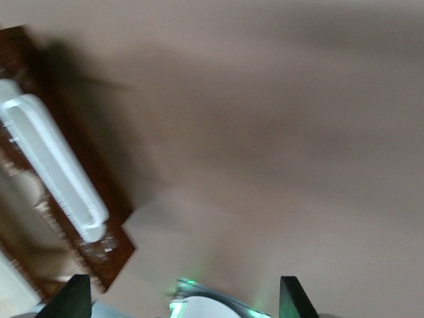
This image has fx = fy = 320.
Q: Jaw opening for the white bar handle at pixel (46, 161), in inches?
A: Around 1.7in across.
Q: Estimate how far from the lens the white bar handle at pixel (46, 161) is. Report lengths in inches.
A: I'd estimate 13.9in.
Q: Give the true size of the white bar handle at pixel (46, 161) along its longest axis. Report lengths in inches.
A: I'd put the white bar handle at pixel (46, 161) at 8.5in.
